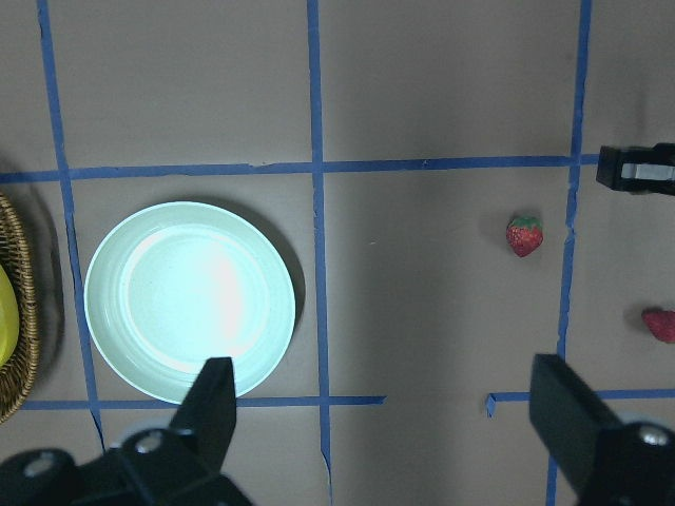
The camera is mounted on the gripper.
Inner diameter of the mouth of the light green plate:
7.3 in
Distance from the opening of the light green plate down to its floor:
0.7 in
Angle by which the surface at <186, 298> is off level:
1°
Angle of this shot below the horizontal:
78°
